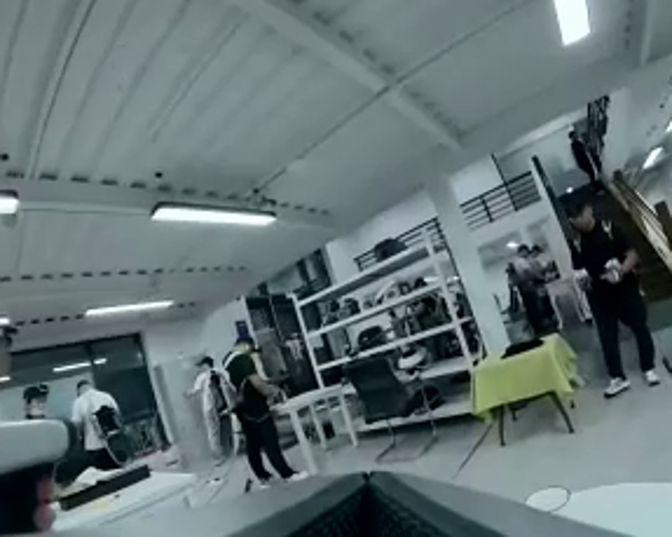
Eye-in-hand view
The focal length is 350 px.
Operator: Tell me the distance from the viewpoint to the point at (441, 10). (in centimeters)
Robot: That's 270.1 centimeters.
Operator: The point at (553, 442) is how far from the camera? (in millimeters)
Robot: About 2744 millimeters from the camera.
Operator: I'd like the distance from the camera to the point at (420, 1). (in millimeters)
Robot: The point at (420, 1) sits about 2567 millimeters away.
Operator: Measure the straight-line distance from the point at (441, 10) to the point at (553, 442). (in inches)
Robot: Looks like 160.0 inches.
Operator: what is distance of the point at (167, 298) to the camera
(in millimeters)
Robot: It's about 6820 millimeters away.
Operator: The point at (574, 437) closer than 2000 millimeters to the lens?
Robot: No
